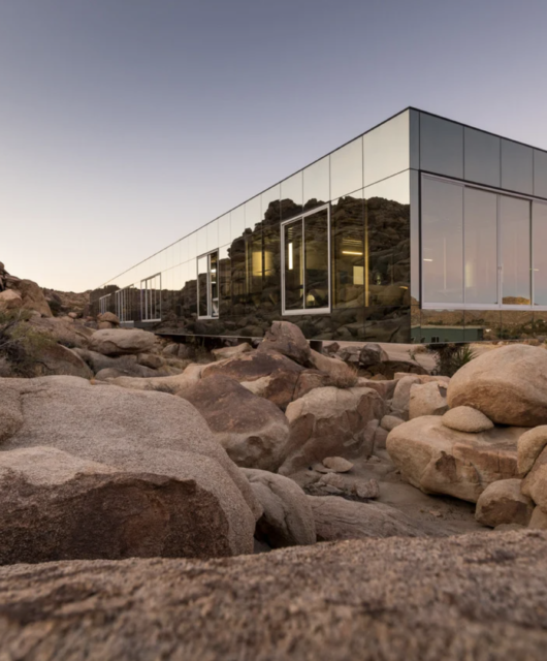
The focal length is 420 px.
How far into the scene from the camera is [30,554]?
1600mm

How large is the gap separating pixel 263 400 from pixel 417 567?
14.1ft

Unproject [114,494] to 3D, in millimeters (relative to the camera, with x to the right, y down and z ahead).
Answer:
(-666, 684, 1770)

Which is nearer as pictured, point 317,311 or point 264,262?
point 317,311

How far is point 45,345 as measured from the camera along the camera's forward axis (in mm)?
7996

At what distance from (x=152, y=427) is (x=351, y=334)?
28.8 feet

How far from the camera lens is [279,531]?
2783mm

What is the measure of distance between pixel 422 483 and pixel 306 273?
8.89 m

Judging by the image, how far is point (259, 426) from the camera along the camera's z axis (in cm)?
470

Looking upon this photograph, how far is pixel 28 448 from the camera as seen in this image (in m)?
2.03

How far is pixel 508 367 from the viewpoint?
194 inches

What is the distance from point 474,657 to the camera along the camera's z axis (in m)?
0.64

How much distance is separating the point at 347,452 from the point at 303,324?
6.99 meters

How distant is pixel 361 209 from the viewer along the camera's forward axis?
10.6 metres

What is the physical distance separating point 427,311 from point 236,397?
5991 millimetres

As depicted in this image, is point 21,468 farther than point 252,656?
Yes

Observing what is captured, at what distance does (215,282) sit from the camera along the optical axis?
19.1m

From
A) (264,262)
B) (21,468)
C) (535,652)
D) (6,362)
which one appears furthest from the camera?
(264,262)

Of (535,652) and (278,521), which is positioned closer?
(535,652)

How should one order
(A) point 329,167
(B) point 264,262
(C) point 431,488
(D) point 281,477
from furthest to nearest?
1. (B) point 264,262
2. (A) point 329,167
3. (C) point 431,488
4. (D) point 281,477

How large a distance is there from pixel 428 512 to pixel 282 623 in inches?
165

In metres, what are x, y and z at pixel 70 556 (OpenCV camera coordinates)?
(-0.79, 0.87, 1.64)

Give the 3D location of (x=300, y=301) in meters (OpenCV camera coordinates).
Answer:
(0.85, -0.91, 13.10)
